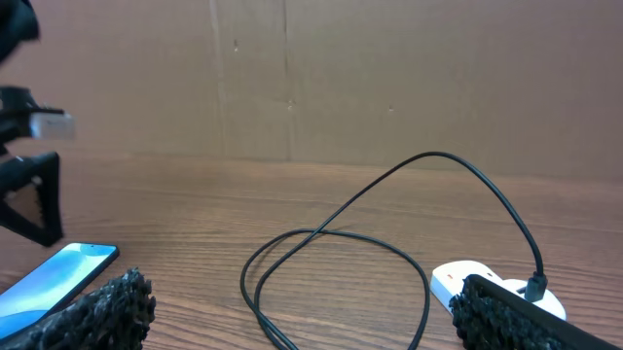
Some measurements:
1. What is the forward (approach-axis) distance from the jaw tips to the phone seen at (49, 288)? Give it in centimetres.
18.3
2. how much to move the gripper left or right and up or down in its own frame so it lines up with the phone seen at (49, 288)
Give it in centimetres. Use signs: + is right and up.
[-28.2, -18.3]
